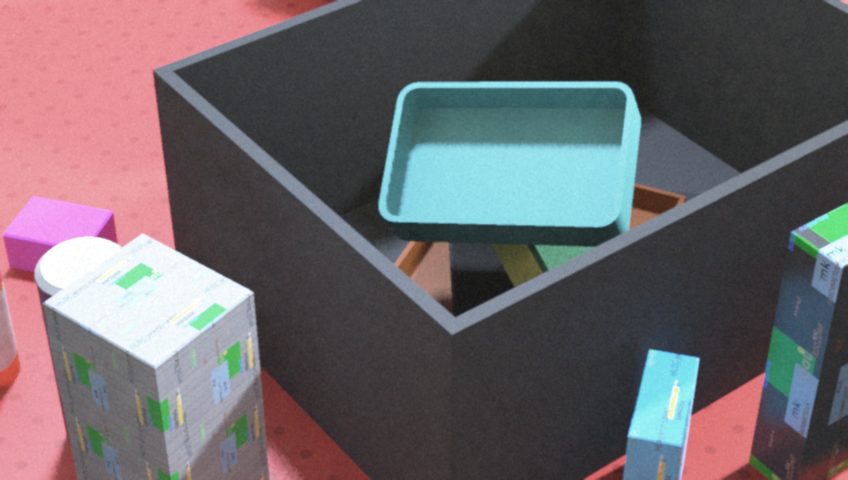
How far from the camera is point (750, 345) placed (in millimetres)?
983

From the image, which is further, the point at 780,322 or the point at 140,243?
the point at 780,322

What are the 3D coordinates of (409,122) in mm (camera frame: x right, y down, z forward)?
(-9, -73, 998)

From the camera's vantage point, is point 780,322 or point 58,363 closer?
point 58,363

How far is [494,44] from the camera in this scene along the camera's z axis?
1.140 m

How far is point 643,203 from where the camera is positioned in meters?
1.127

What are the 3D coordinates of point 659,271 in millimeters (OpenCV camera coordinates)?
(129, 17, 875)

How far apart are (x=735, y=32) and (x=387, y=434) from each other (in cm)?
41.4

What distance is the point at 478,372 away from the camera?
32.24 inches

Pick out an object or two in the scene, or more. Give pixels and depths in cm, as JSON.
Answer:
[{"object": "tray", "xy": [512, 163], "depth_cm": 97.5}, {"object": "box", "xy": [661, 418], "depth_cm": 85.6}]

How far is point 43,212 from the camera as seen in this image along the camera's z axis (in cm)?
109.2

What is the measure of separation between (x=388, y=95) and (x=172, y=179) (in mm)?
170

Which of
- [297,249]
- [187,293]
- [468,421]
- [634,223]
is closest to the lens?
[187,293]

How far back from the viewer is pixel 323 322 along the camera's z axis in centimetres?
91.0

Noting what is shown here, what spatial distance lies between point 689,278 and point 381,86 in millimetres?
292

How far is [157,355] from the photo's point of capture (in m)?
0.746

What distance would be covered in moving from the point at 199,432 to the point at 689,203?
0.292 metres

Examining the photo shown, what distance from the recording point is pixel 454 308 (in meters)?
1.003
